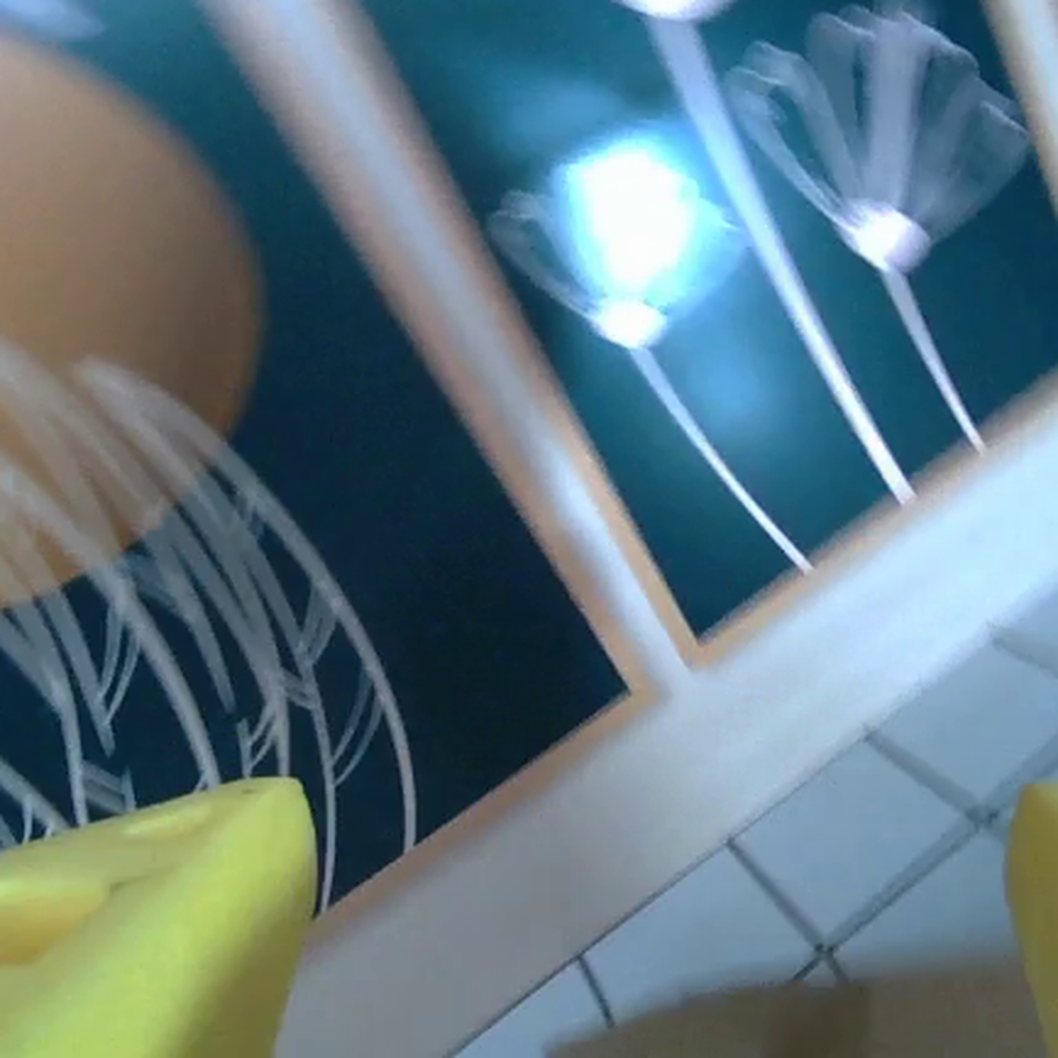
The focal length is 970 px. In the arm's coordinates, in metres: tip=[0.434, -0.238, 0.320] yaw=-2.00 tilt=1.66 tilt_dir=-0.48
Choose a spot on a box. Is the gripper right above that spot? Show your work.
Box: pixel (841, 1022)
Going straight down, the gripper lands: below the picture
Offset right in the picture ≈ -0.058 m
Offset up in the picture ≈ 0.224 m
Picture right, in the arm's axes = (cos(yaw), sin(yaw)) = (cos(-2.00), sin(-2.00)) = (-0.416, -0.909)
Picture up, in the arm's axes = (-sin(yaw), cos(yaw)) = (0.909, -0.416)
Move = offset right * picture right + offset up * picture up = -0.058 * (-0.416, -0.909) + 0.224 * (0.909, -0.416) = (0.228, -0.040) m
New position = tip + move = (0.434, -0.238) + (0.228, -0.040) = (0.662, -0.278) m
Distance to move = sqrt(0.228^2 + (-0.040)^2) = 0.231 m
Lined up (within 0.02 m)? 0.231 >= 0.02, so no
